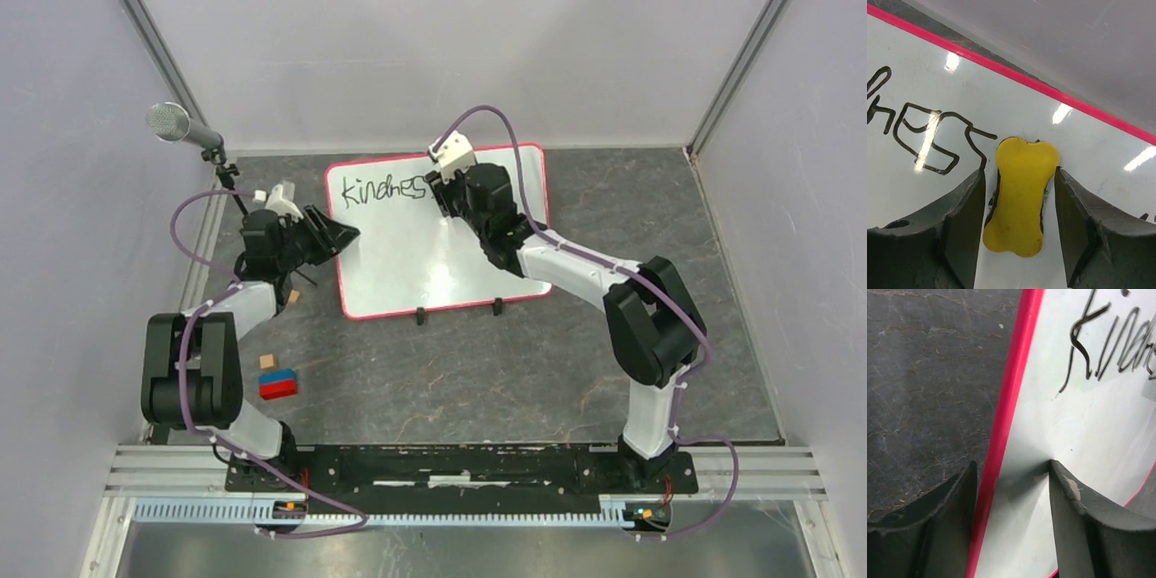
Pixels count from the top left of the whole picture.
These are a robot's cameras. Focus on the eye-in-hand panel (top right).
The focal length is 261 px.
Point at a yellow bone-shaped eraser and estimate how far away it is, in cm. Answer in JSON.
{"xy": [1022, 192], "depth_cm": 15.2}
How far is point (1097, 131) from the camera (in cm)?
16.0
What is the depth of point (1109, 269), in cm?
6.1
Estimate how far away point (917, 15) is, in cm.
45.5
